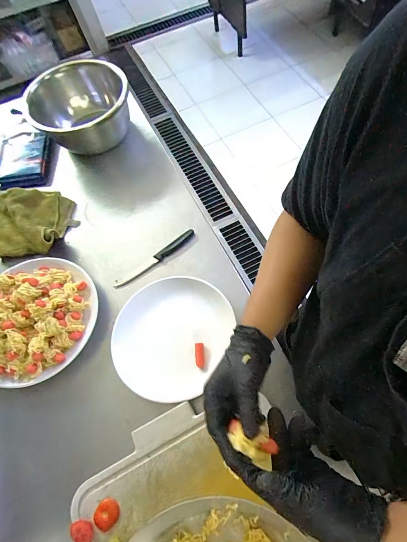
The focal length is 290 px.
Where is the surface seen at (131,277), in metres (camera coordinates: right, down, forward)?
(-0.151, 0.018, 0.646)

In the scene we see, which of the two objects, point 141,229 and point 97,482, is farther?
point 141,229

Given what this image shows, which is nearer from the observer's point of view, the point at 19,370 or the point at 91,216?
the point at 19,370

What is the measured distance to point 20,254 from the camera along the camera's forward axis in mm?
714

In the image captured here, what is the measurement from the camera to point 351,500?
0.26 metres

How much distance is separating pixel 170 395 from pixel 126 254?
0.33 m

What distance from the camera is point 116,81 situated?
0.88 m

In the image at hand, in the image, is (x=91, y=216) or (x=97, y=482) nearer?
(x=97, y=482)

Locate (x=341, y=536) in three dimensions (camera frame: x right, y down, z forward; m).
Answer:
(0.128, 0.248, 0.240)

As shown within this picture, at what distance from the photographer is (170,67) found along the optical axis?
2266mm

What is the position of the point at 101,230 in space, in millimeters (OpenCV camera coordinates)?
(-233, -91, 712)

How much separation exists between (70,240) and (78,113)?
402mm

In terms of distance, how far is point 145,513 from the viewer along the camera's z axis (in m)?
0.43

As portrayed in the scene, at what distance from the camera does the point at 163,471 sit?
0.45 meters

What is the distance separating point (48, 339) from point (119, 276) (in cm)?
17.8

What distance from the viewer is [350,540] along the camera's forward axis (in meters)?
0.24

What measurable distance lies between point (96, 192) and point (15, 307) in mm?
341

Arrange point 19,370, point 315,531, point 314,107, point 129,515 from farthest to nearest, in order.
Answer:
1. point 314,107
2. point 19,370
3. point 129,515
4. point 315,531

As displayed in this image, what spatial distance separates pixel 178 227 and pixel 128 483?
1.622 ft

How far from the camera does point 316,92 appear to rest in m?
2.19

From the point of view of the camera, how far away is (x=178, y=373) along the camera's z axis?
0.52m

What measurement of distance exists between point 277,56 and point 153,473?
9.245ft

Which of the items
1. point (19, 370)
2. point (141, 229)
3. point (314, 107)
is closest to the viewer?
point (19, 370)
